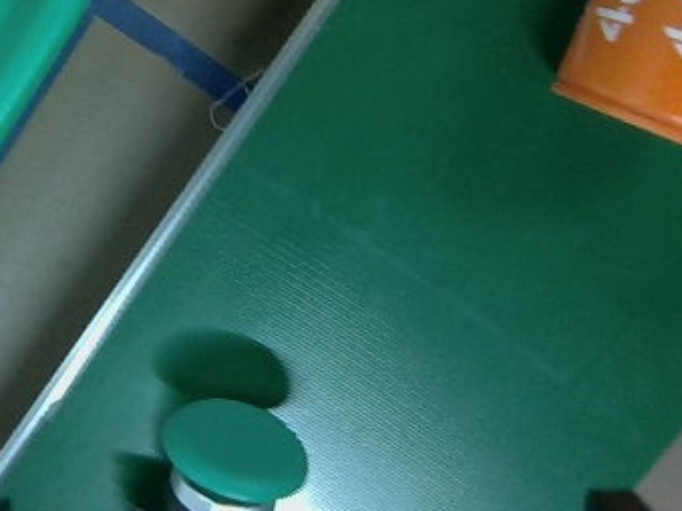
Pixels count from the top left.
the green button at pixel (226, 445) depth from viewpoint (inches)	10
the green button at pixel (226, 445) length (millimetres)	40
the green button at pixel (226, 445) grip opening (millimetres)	25
